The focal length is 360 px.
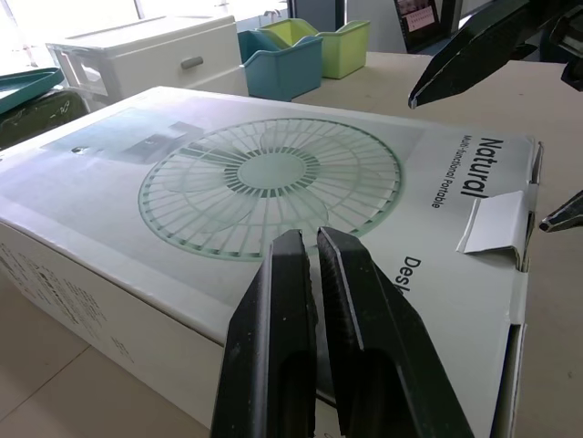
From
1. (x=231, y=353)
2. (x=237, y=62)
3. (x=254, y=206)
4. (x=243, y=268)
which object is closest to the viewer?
(x=231, y=353)

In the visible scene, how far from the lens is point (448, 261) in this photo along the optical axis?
107 mm

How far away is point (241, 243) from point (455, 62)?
0.11 metres

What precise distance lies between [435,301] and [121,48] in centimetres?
35.6

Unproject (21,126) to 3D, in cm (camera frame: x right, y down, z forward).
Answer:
(-24.7, -8.2, 32.1)

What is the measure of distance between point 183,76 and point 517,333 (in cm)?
38.8

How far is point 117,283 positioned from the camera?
113mm

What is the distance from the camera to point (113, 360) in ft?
0.58

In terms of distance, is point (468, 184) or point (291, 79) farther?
point (291, 79)

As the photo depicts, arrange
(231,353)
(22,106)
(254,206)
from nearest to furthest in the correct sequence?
(231,353) < (254,206) < (22,106)

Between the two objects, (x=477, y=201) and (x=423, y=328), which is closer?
(x=423, y=328)

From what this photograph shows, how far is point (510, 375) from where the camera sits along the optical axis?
0.272 ft

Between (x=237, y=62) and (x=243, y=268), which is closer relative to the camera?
(x=243, y=268)

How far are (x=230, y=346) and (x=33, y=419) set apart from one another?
0.515 feet

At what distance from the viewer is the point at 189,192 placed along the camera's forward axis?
0.14m

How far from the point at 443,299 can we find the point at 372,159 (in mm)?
75

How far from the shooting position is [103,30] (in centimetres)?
39.3

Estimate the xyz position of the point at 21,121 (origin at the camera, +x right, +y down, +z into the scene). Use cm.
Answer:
(-24.7, -8.6, 32.2)

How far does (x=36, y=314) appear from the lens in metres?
0.21

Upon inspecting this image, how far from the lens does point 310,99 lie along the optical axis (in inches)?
18.21

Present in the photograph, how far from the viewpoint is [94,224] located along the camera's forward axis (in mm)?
136

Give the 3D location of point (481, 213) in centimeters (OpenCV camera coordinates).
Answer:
(6.5, -0.1, 12.3)

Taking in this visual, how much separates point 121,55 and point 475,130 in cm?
31.5
